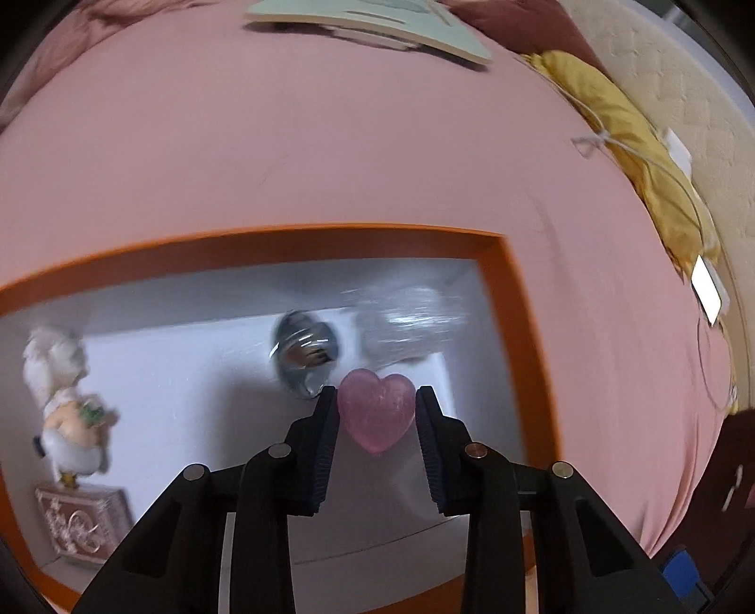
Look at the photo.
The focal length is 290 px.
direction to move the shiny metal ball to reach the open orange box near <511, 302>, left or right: right
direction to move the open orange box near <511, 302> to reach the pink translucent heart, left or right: left
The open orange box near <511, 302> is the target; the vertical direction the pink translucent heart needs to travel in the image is up.
